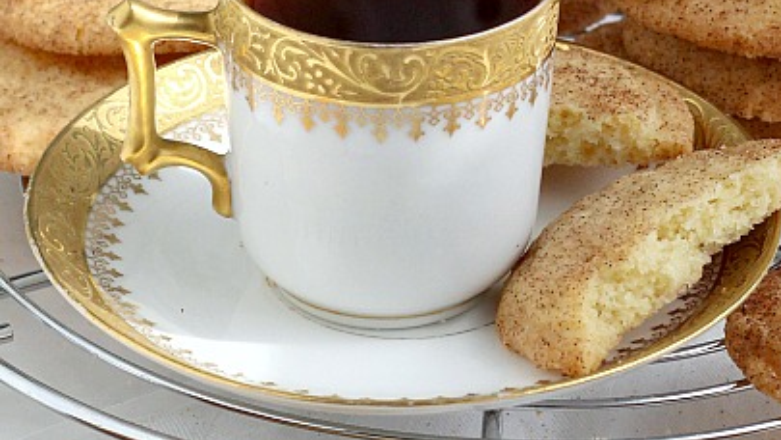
> Estimate the camera's range to the gold rimmed saucer. I need it in meters. Return JSON.
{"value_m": 0.490}
> Estimate the camera's range to the white and gold teacup. I need it in meters. Return JSON.
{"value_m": 0.471}
> Estimate the camera's range to point column 459, row 172. I need it in meters. Return JSON.
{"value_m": 0.479}
